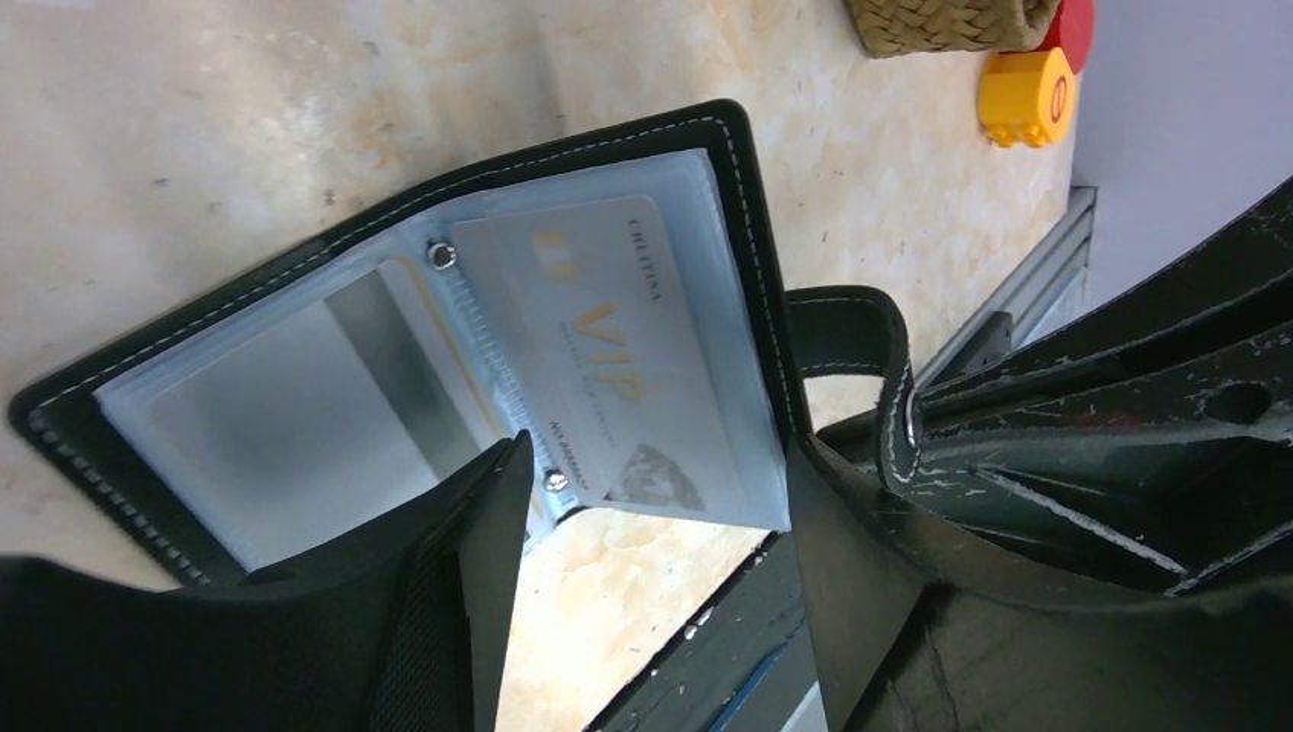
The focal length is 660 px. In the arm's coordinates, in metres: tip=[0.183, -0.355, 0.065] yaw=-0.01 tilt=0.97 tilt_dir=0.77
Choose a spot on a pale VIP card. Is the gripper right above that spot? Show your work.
Pale VIP card: at (567, 267)
Going straight down, the gripper lands at: (606, 433)
Offset right in the image ~ -0.011 m
Offset up in the image ~ 0.041 m
Image right, in the arm's axes = (cos(yaw), sin(yaw)) = (cos(-0.01), sin(-0.01)) = (1.000, -0.010)
Image up, in the arm's axes = (-sin(yaw), cos(yaw)) = (0.010, 1.000)
Move = offset right * image right + offset up * image up = -0.011 * (1.000, -0.010) + 0.041 * (0.010, 1.000) = (-0.011, 0.041) m
New position = tip + move = (0.183, -0.355) + (-0.011, 0.041) = (0.172, -0.314) m
Distance to move = sqrt((-0.011)**2 + 0.041**2) = 0.042 m
Lined up (within 0.02 m)? 0.042 >= 0.02, so no
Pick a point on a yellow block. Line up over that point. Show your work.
Yellow block: at (1025, 83)
Going straight down, the gripper lands at: (606, 433)
Offset right in the image ~ 0.295 m
Offset up in the image ~ 0.115 m
Image right, in the arm's axes = (cos(yaw), sin(yaw)) = (cos(-0.01), sin(-0.01)) = (1.000, -0.010)
Image up, in the arm's axes = (-sin(yaw), cos(yaw)) = (0.010, 1.000)
Move = offset right * image right + offset up * image up = 0.295 * (1.000, -0.010) + 0.115 * (0.010, 1.000) = (0.296, 0.112) m
New position = tip + move = (0.183, -0.355) + (0.296, 0.112) = (0.479, -0.243) m
Distance to move = sqrt(0.296**2 + 0.112**2) = 0.316 m
Lined up before moving (within 0.02 m)? 0.316 >= 0.02, so no
